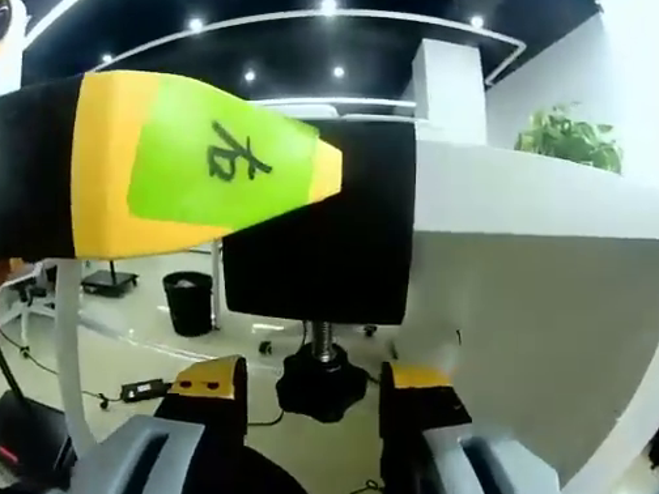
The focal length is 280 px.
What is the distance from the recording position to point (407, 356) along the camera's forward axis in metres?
1.029

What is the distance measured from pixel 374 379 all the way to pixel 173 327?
3.432 feet

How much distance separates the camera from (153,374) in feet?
2.868

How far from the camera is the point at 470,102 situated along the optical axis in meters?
2.559

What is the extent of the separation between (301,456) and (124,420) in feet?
1.945

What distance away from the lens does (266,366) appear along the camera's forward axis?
3.528 ft

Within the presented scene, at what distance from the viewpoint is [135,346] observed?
1.018 metres

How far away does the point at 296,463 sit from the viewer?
612 millimetres

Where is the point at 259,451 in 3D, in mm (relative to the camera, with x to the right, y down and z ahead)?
(-198, 620, 640)

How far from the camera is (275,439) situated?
696 mm

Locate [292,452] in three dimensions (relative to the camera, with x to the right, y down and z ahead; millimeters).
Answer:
(-101, 620, 650)

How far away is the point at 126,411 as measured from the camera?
2.071 feet

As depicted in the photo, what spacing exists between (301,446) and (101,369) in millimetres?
889

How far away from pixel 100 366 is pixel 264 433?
0.789 meters

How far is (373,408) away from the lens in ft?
2.819

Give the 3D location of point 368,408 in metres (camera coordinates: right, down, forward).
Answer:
(0.142, 0.578, 0.857)

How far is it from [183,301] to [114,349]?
1.494 feet
